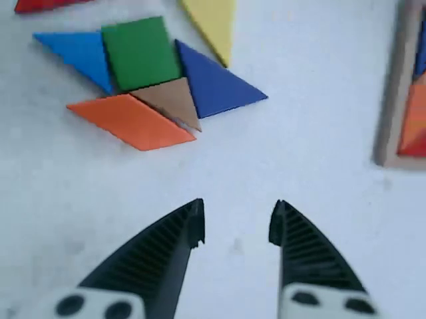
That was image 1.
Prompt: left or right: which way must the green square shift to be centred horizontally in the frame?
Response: right

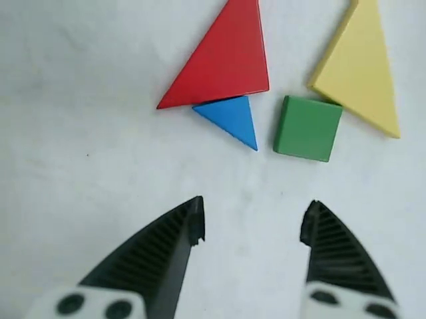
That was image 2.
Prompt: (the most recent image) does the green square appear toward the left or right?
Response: right

